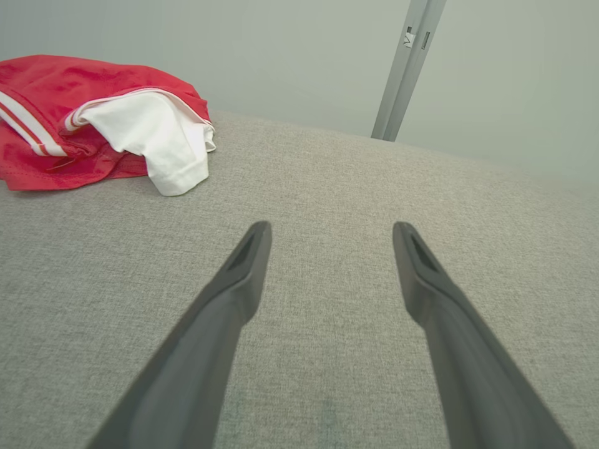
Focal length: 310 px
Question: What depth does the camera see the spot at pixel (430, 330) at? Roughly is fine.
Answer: about 7cm

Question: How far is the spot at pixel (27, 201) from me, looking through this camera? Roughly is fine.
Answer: about 24cm

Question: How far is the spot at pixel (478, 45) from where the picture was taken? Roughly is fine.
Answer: about 61cm

